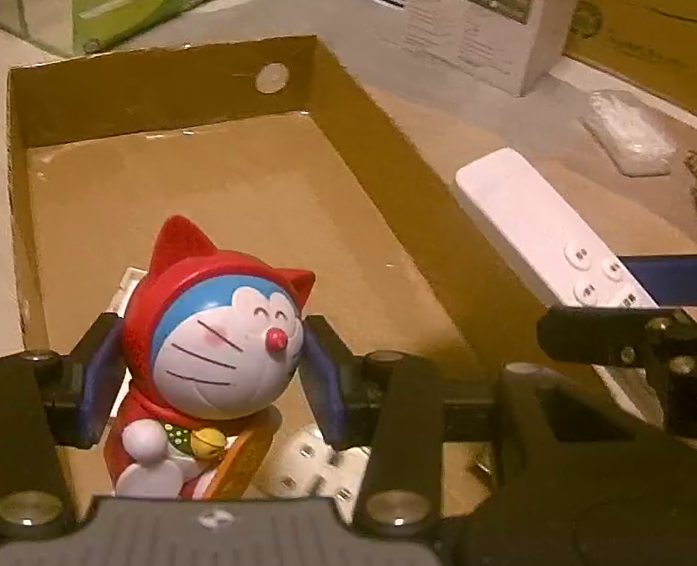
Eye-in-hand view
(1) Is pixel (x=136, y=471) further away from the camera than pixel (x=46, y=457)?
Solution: Yes.
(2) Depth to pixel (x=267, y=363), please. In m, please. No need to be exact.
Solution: 0.13 m from the camera.
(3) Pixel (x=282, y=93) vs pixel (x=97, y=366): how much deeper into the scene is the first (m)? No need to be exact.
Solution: About 0.31 m further away.
